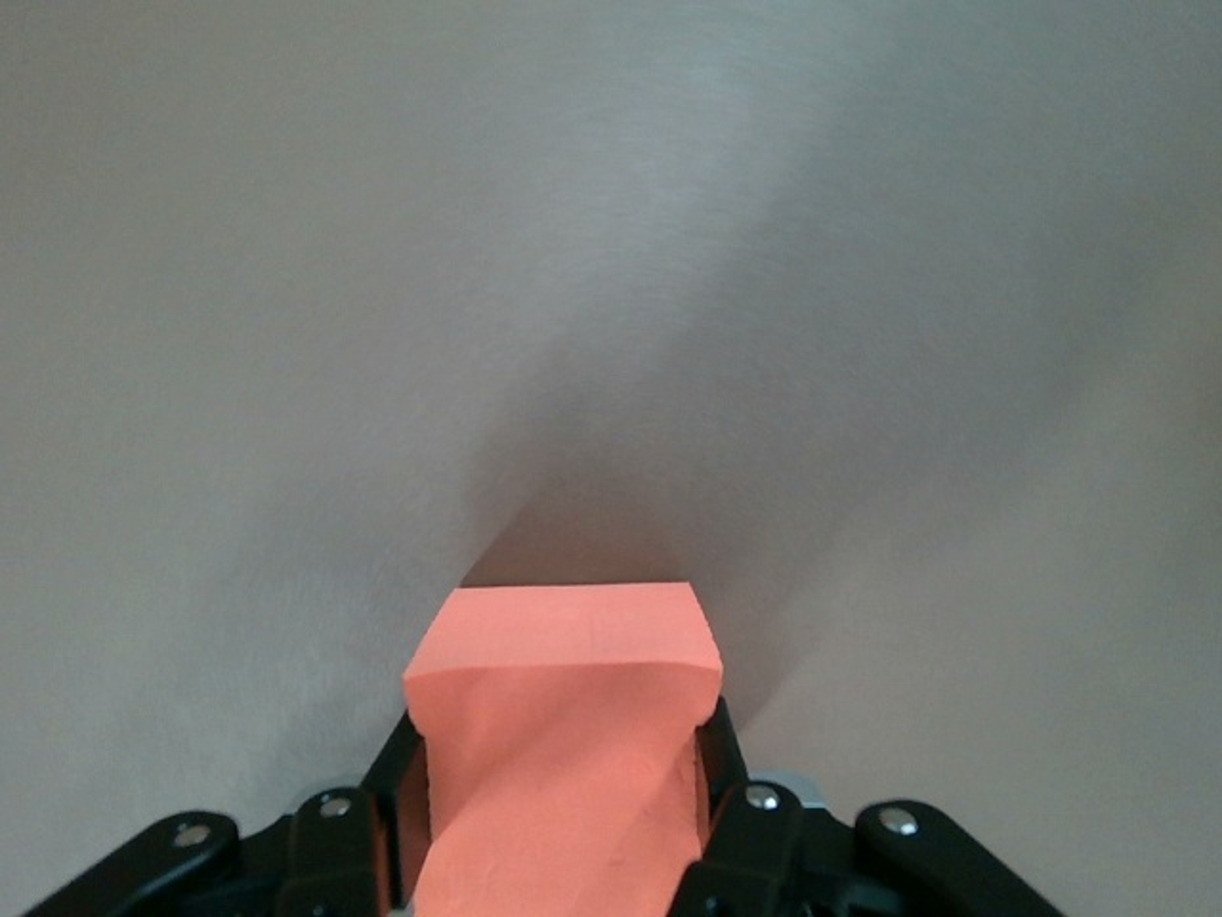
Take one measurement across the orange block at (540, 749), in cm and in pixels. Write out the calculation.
Actual size ≈ 5.1 cm
Endpoints: (428, 749), (695, 749)
Size in the image = 695 - 428 = 267 px
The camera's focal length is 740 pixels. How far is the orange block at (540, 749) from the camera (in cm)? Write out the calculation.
Depth = focal length * actual size / size in the image = 740 * 5.1 / 267 = 14.1 cm
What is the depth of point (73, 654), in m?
0.196
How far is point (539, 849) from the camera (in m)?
0.138
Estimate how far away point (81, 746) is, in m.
0.199
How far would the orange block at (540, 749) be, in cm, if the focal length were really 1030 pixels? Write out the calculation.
Depth = focal length * actual size / size in the image = 1030 * 5.1 / 267 = 19.7 cm
